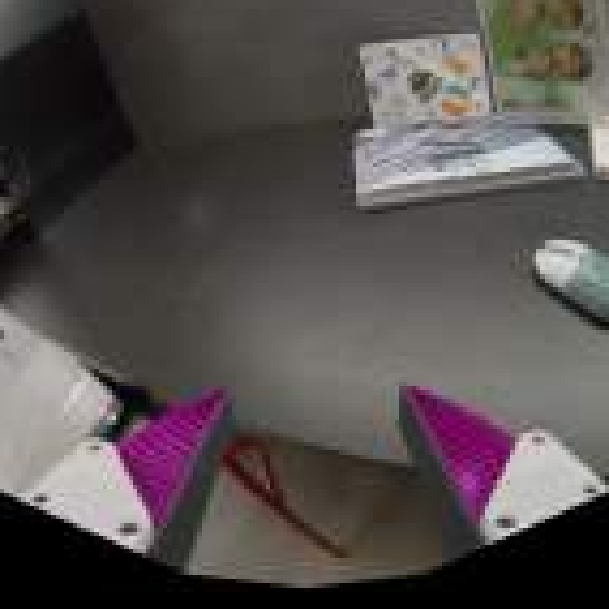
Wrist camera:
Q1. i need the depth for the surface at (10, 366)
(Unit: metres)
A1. 1.411 metres

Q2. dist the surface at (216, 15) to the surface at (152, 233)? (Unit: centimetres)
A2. 48.0 centimetres

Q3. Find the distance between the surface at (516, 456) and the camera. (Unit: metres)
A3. 0.092 metres

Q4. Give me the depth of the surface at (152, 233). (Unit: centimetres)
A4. 52.1 centimetres

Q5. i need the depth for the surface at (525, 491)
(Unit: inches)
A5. 2.9 inches

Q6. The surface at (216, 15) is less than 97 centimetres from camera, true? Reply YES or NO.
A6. YES

